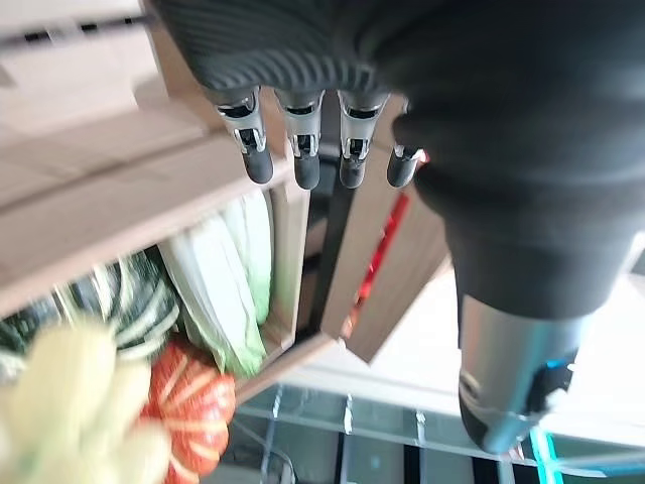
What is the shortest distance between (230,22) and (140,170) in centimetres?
22.0

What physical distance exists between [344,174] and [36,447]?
0.521ft

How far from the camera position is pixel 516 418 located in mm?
82

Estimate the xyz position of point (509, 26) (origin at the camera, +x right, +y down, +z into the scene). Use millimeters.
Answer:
(21, -27, 36)

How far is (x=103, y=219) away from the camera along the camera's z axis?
0.209 meters

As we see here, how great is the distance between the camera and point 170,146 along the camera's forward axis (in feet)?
0.854

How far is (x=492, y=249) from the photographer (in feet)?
0.195

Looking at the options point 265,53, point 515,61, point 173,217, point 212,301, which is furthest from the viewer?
point 212,301

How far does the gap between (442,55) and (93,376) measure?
0.117 m

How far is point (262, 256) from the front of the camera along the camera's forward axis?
1.168 feet

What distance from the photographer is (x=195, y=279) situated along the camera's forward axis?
11.25 inches

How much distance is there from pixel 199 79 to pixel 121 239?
16.2 centimetres

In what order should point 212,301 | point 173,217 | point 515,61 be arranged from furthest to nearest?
1. point 212,301
2. point 173,217
3. point 515,61

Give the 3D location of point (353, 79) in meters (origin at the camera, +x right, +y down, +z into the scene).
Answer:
(0.006, -0.041, 0.072)

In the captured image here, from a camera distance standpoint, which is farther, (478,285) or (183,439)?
(183,439)

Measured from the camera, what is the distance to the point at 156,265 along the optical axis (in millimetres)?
282

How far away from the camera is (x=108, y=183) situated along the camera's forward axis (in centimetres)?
22.8

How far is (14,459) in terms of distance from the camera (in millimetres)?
82

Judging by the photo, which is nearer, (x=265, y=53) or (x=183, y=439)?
(x=265, y=53)

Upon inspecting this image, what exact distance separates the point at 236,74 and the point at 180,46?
12 mm

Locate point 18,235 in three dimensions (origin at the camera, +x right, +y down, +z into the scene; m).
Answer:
(-0.188, -0.015, 0.190)

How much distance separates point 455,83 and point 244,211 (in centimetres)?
27.6
